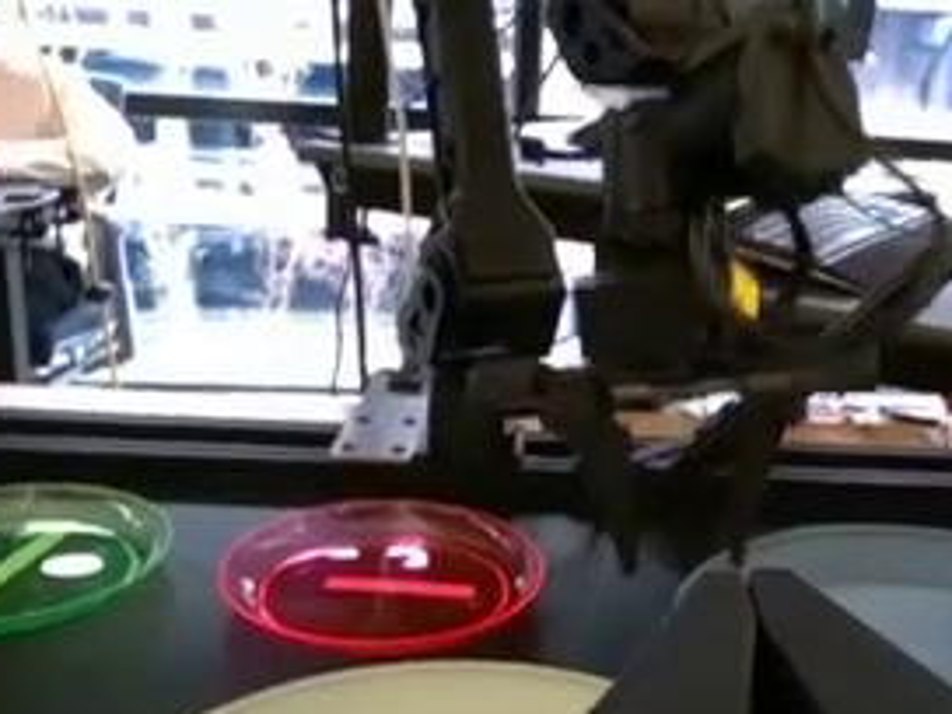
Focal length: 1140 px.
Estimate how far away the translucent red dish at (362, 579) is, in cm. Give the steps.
Actual span ≈ 15.5 cm
Edge pixels: (218, 579), (544, 579)
Span in pixels = 544 - 218 = 326 px
Distance = focal length × actual span / span in pixels = 1140 × 15.5 / 326 = 54.2 cm
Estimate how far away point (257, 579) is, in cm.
54.9
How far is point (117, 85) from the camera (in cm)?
291.9
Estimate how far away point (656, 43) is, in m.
0.49
